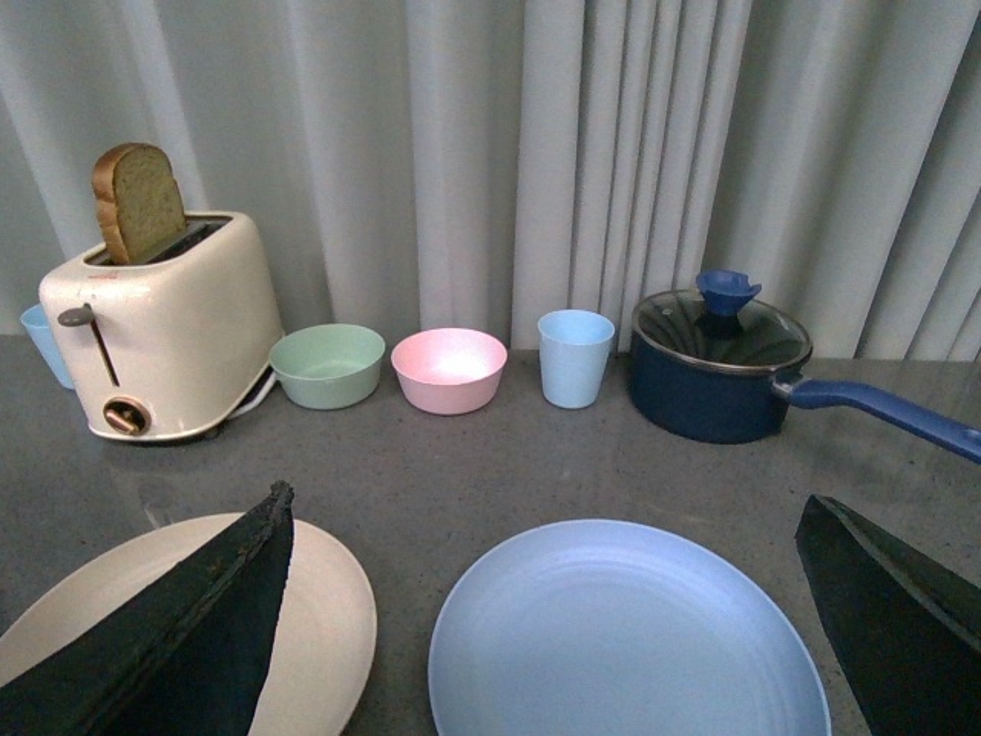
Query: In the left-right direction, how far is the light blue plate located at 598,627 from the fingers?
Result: 2.4 inches right
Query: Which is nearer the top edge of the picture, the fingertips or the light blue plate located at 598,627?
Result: the fingertips
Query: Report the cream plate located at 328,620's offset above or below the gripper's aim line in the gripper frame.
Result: 10.2 inches down
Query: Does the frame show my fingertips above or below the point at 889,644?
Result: above
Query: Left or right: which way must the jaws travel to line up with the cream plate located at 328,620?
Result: left
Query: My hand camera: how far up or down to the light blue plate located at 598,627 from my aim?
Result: 10.7 inches down
